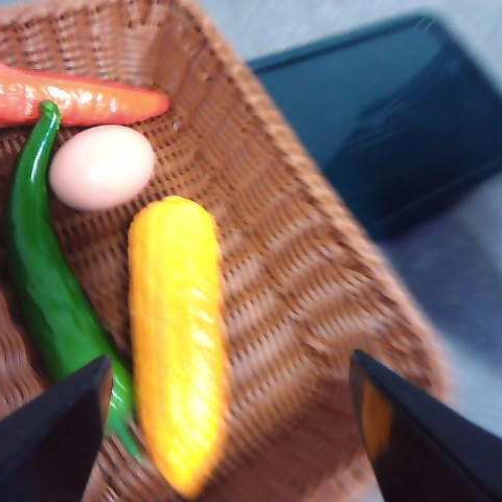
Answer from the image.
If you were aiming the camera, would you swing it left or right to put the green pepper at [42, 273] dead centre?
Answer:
left
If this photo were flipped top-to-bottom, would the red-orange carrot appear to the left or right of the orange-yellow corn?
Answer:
left
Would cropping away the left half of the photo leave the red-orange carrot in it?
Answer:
no
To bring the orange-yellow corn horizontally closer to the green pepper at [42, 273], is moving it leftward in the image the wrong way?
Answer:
no
